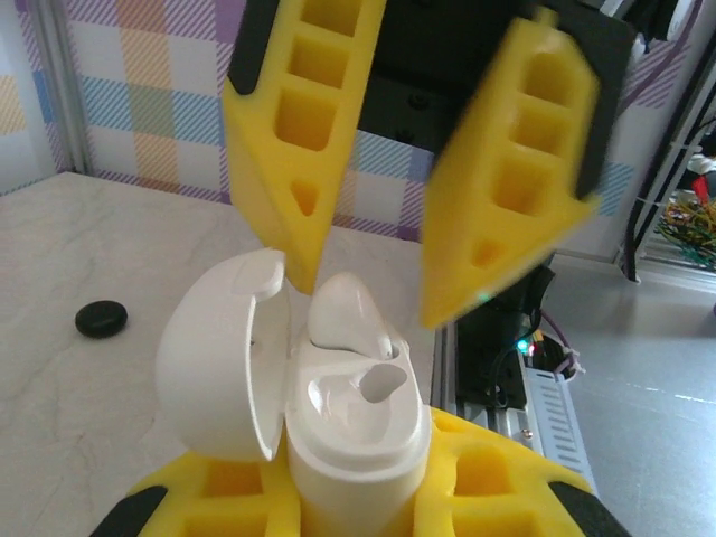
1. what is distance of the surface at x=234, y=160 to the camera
approximately 0.084 m
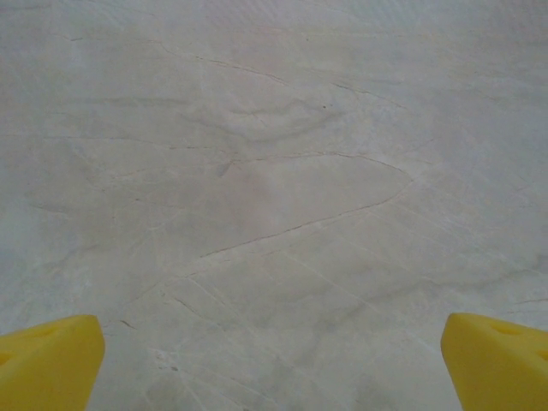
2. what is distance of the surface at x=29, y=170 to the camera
approximately 0.181 m
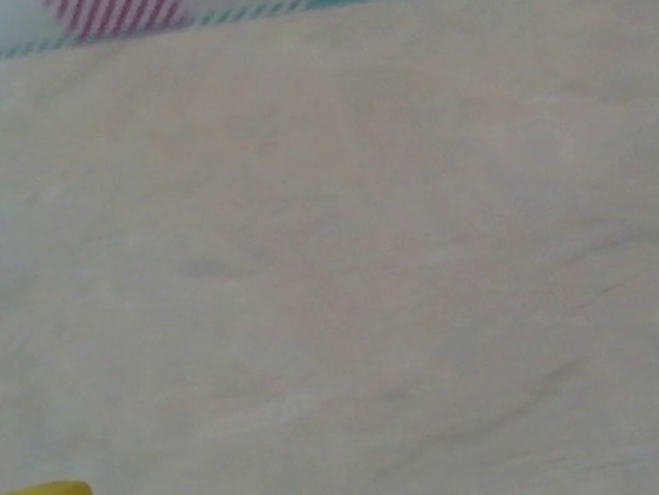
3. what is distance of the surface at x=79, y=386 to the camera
approximately 0.326 m
